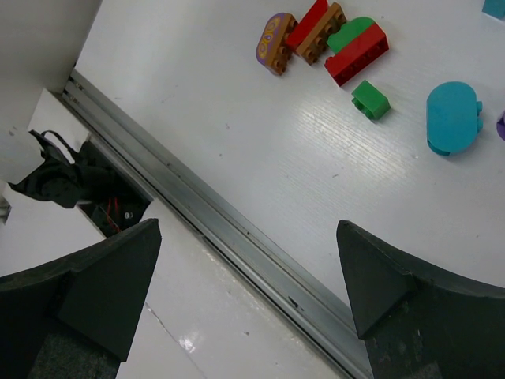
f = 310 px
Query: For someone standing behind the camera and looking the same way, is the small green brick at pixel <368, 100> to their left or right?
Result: right
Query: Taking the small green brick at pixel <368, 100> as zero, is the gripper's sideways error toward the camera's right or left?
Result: left
